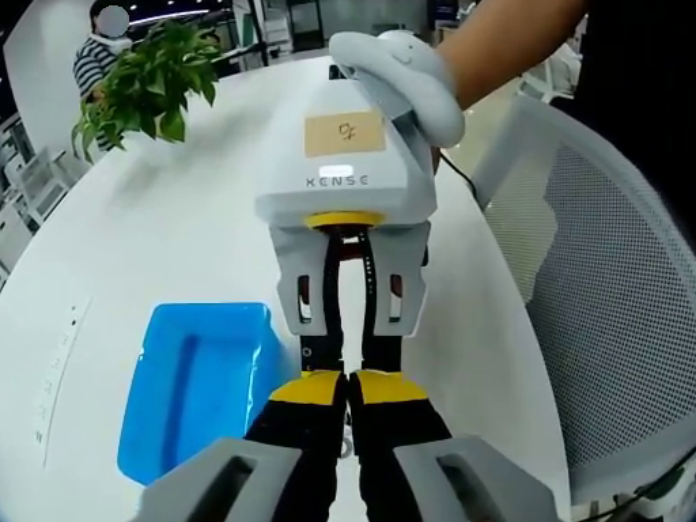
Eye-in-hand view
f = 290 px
| far object the container at (x=193, y=378) vs the point at (x=419, y=310) | container at (x=193, y=378) |
| far object the point at (x=190, y=418) vs the point at (x=219, y=186) | point at (x=219, y=186) |
| far object the point at (x=147, y=403) vs the point at (x=135, y=340) | point at (x=135, y=340) |
